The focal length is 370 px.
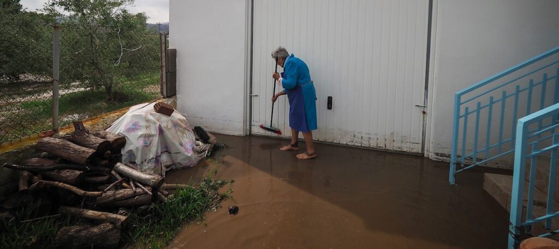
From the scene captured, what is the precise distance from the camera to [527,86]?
485 centimetres

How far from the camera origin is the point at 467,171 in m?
5.04

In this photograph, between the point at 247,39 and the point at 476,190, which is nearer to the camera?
the point at 476,190

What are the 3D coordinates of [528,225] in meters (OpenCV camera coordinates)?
(1.87, 0.76, 2.80)

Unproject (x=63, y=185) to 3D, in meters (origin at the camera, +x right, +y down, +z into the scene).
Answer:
(-2.13, 0.60, 3.68)

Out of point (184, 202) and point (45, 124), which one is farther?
point (45, 124)

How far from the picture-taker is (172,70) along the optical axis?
6.82 metres

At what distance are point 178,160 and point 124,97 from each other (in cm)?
465

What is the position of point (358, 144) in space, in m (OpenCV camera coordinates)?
(1.27, 0.32, 6.04)

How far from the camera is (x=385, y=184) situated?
4.60 metres

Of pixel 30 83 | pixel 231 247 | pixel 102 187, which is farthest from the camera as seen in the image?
pixel 30 83

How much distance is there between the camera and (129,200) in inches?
143

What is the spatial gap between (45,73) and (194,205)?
4.83 m

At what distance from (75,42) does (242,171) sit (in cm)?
535

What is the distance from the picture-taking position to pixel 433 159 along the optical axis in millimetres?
5480

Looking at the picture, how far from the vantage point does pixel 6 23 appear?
6.48 m

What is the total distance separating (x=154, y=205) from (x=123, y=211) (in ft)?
0.95

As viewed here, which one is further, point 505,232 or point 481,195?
point 481,195

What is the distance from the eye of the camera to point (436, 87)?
5266 millimetres

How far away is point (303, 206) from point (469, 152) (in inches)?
110

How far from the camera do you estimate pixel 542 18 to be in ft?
15.5

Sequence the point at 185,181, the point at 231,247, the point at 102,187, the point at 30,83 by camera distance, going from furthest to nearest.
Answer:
1. the point at 30,83
2. the point at 185,181
3. the point at 102,187
4. the point at 231,247

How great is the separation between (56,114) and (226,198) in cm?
237
